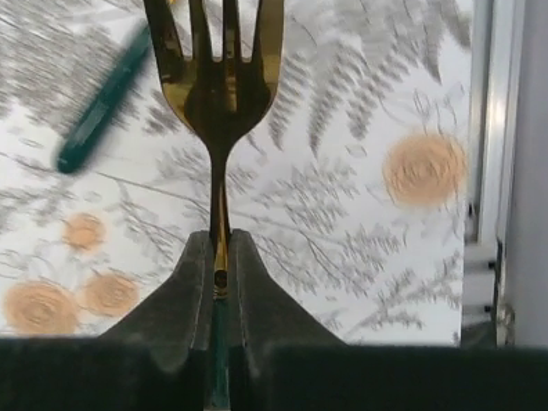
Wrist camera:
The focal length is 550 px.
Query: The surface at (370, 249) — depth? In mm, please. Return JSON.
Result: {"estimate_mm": 291}
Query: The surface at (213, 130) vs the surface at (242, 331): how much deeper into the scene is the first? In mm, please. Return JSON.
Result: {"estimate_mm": 39}
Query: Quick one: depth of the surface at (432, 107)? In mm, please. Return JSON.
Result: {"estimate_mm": 264}
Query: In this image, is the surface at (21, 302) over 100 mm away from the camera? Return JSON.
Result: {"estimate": true}
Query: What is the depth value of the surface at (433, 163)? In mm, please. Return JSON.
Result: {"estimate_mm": 276}
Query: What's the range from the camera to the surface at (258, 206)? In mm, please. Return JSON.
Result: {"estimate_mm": 276}
